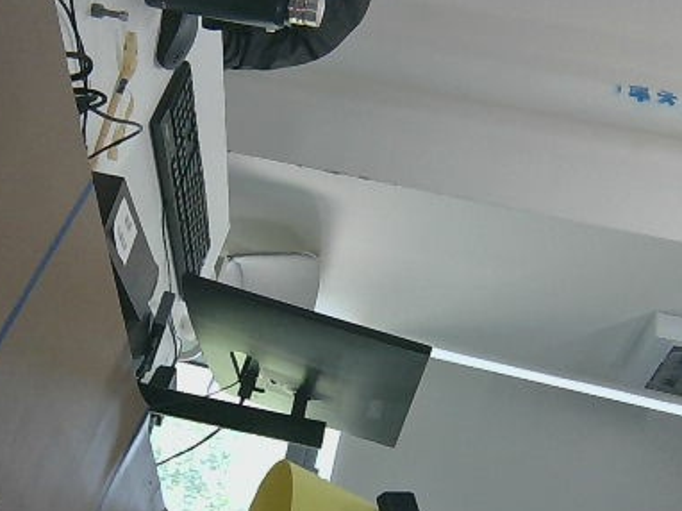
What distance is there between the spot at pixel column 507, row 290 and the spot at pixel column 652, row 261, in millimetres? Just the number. 418
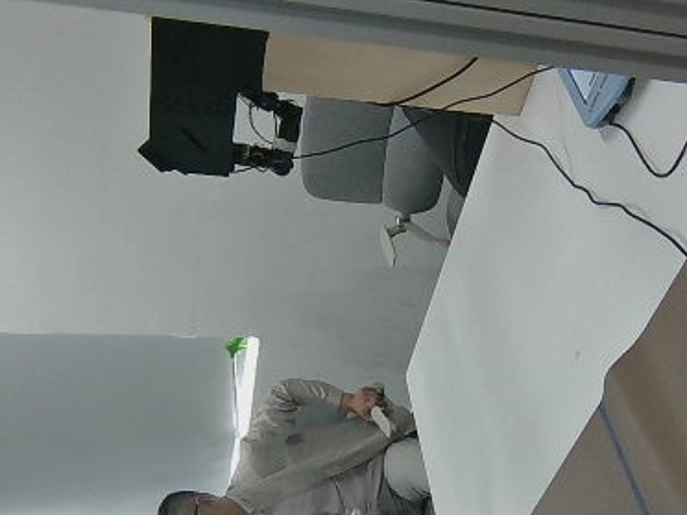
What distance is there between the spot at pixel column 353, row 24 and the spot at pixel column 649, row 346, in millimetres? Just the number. 462
